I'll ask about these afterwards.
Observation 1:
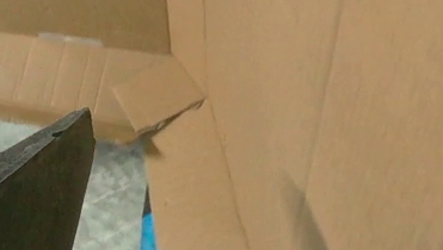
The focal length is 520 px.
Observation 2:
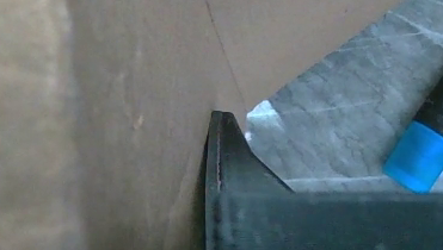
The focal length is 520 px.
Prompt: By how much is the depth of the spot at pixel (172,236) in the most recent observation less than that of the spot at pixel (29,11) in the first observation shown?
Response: 35.0 cm

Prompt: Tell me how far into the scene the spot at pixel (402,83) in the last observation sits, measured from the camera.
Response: 29.3 cm

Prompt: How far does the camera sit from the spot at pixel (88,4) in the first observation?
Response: 40.2 cm

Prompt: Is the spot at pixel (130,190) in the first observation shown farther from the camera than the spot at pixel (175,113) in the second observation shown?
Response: Yes

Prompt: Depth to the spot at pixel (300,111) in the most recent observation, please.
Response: 30.2 cm

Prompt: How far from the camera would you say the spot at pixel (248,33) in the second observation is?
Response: 14.4 cm

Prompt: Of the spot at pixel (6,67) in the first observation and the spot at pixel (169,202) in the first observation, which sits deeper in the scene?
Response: The spot at pixel (6,67) in the first observation

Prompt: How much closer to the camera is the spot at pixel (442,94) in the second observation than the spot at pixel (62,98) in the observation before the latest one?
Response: 14.9 cm

